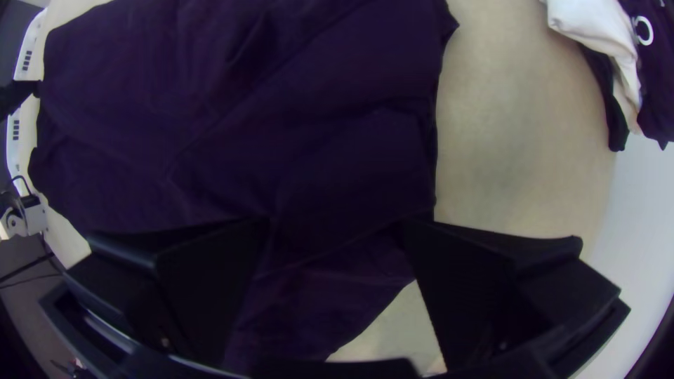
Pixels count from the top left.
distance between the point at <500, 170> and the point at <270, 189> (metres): 0.17
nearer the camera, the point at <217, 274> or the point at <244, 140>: point at <217, 274>
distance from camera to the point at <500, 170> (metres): 0.16
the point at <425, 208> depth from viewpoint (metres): 0.14
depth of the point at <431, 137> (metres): 0.14
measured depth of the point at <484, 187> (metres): 0.16
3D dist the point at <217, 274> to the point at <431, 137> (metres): 0.14
